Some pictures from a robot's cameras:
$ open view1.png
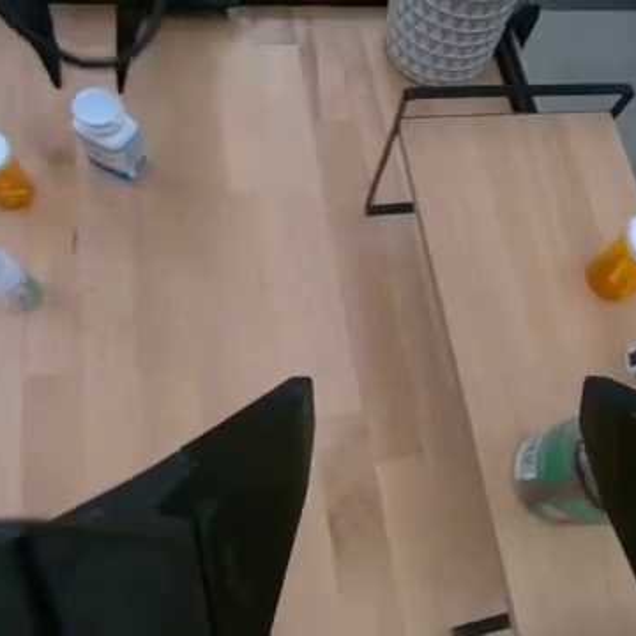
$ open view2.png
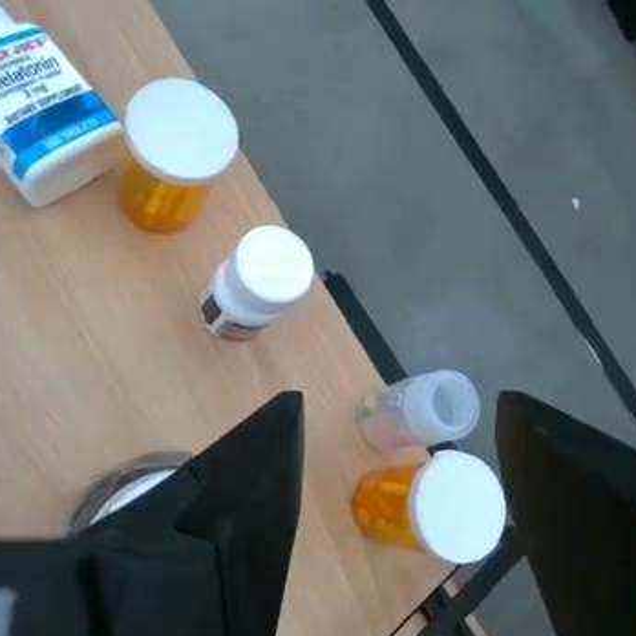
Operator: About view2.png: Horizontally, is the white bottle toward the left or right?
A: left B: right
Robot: A: left
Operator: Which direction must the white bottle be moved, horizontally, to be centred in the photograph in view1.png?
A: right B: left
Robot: A: right
